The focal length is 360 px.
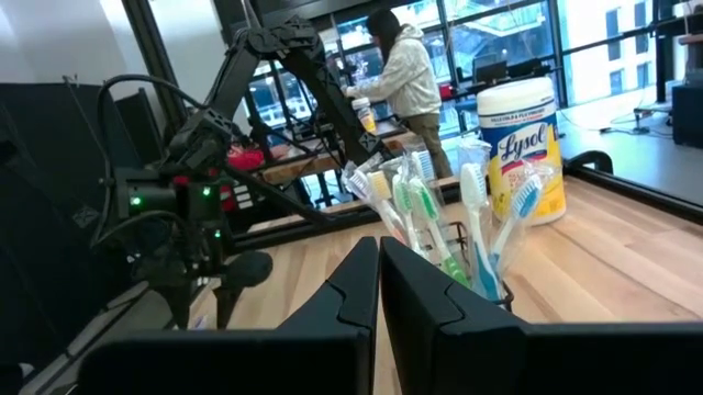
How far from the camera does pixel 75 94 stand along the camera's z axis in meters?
2.957

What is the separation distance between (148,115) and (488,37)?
4.015m

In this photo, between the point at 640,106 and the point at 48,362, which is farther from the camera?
the point at 640,106

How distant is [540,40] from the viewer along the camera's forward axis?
4.388 metres

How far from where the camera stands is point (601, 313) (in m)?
0.346

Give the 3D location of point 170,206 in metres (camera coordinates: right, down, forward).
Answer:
(-0.210, 0.015, 0.417)

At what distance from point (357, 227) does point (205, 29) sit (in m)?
3.397

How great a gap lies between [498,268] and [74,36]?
167.96 inches

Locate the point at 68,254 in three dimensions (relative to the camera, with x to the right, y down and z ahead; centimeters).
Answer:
(-204.7, 43.8, 257.0)

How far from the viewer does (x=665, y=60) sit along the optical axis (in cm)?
347.0

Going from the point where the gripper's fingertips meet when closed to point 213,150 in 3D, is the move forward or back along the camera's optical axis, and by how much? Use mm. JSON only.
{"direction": "forward", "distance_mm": 332}

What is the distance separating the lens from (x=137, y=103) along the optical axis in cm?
346.4

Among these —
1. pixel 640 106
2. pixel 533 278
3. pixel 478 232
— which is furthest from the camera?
pixel 640 106

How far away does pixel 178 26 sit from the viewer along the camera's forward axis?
131.03 inches

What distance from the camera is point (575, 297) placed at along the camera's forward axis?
0.376 metres

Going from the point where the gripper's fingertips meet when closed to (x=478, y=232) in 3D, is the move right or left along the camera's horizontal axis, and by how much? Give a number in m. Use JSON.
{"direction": "right", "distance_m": 0.082}

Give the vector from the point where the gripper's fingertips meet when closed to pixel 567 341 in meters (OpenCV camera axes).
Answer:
(0.011, -0.004, -0.075)

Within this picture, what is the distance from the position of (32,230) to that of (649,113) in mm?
5312

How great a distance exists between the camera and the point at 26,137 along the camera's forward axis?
2.465 m

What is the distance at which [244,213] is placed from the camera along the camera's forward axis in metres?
1.880

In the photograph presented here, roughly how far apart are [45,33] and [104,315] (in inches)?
101.04

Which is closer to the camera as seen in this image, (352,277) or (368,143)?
(352,277)

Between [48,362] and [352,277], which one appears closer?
[352,277]

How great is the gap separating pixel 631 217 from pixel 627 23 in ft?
16.783

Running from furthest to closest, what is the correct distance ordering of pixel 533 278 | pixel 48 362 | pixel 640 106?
1. pixel 640 106
2. pixel 48 362
3. pixel 533 278

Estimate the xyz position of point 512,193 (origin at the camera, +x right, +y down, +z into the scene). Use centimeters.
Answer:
(24.7, -0.1, 54.0)

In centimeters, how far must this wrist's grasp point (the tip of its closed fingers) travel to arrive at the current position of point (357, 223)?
63.4
